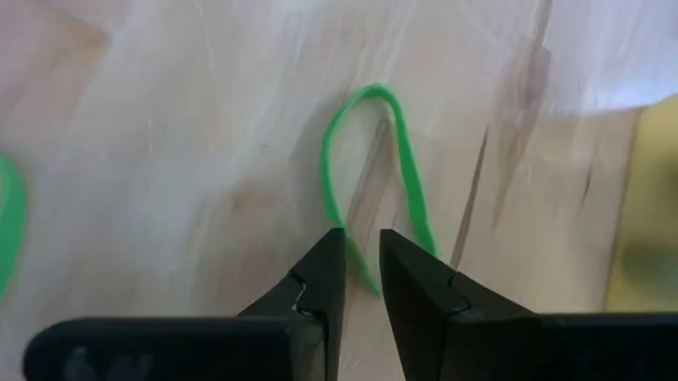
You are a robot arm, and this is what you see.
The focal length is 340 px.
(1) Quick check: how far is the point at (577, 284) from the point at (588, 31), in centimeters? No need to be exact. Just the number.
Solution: 12
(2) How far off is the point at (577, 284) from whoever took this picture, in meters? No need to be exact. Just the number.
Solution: 0.14
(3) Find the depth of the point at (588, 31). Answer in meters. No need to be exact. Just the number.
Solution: 0.16
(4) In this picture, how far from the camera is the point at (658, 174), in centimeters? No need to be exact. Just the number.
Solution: 14
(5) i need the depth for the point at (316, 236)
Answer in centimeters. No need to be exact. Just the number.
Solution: 11
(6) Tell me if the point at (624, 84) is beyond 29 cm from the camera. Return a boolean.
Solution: False
